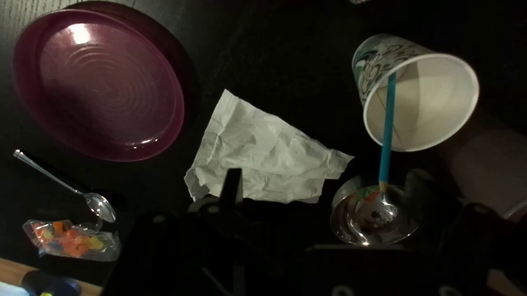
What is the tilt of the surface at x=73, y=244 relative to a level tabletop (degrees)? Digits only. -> 5
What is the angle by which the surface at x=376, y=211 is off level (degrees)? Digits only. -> 51
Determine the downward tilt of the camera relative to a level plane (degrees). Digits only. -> 55
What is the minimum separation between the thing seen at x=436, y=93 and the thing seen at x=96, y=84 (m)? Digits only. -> 0.186
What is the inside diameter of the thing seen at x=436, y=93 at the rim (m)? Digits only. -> 0.077
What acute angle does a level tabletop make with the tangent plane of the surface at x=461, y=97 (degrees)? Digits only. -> 82
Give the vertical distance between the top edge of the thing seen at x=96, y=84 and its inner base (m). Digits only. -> 0.018
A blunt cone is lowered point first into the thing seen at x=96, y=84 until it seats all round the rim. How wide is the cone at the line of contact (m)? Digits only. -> 0.177
